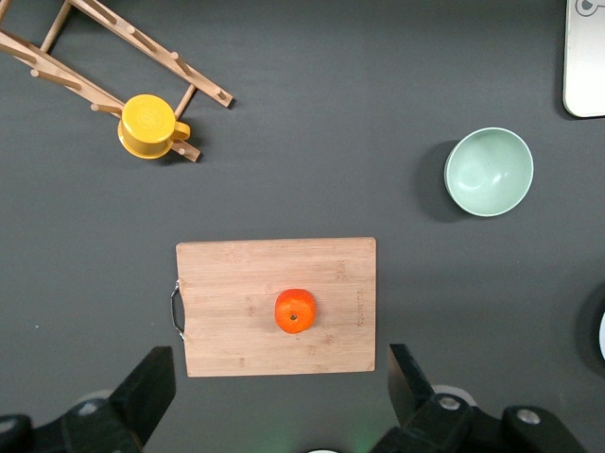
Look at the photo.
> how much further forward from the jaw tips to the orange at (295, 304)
around 397 mm
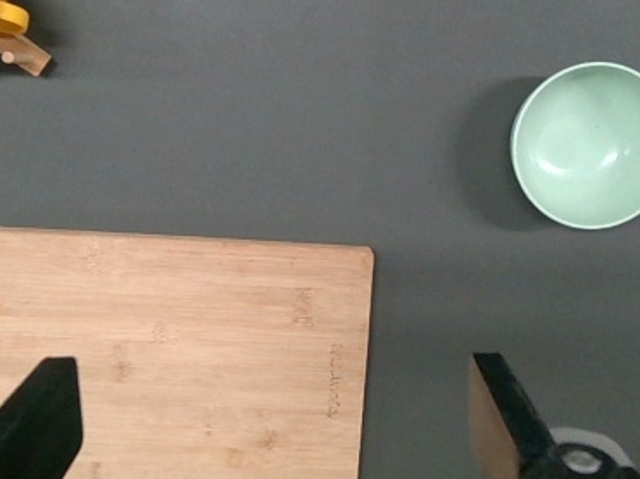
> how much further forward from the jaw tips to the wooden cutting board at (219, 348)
around 406 mm
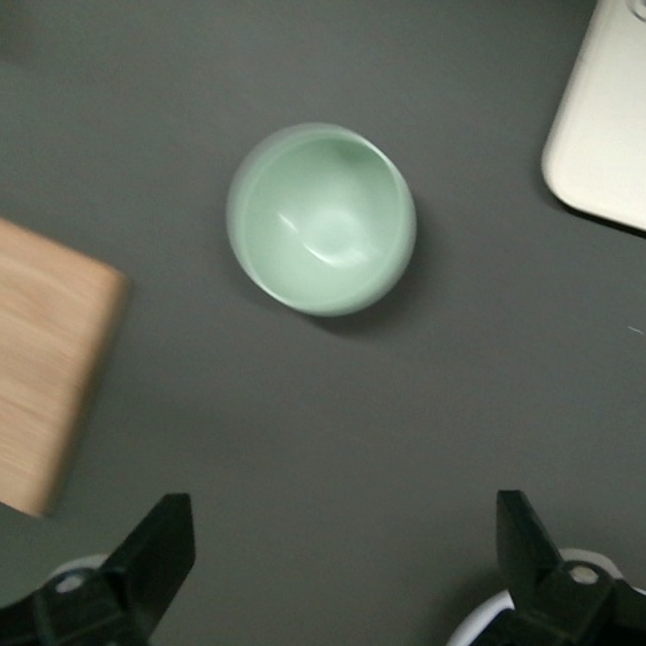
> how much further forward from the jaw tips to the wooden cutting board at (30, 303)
around 308 mm
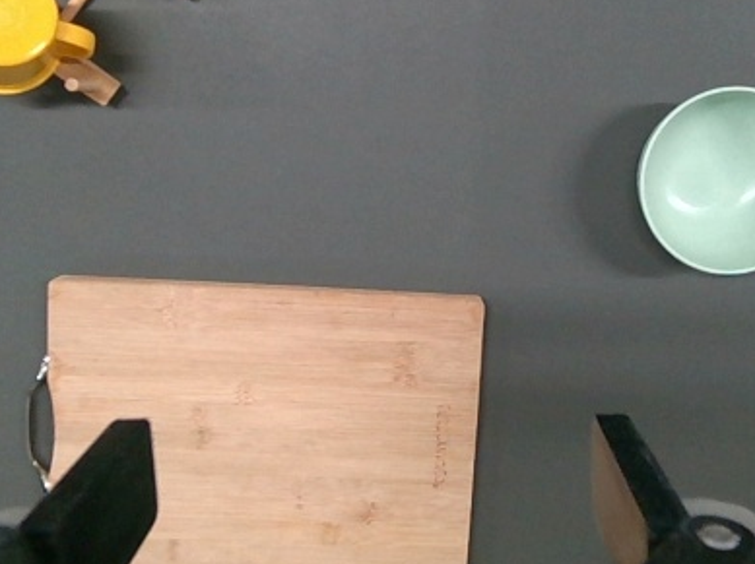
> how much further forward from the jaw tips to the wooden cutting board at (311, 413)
around 407 mm
